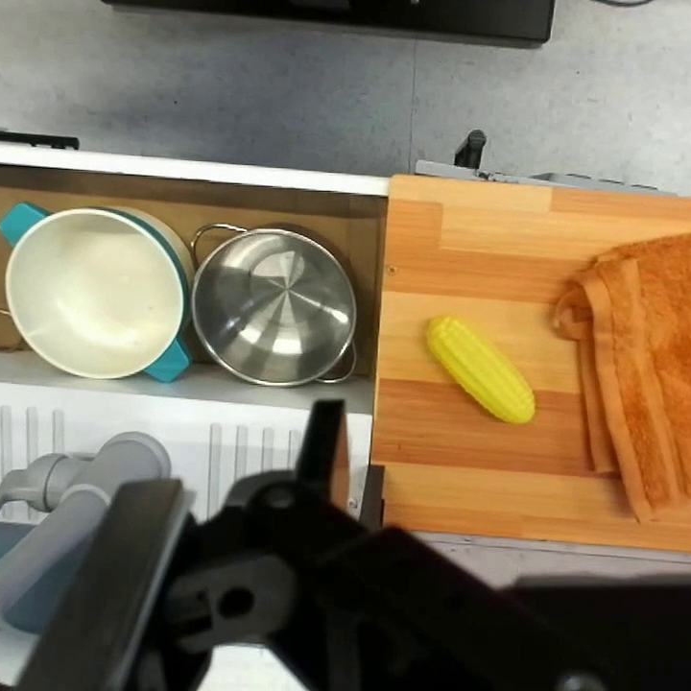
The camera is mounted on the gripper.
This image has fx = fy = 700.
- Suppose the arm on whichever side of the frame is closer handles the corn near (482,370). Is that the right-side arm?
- Yes
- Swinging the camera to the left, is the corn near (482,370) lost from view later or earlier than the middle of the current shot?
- Earlier
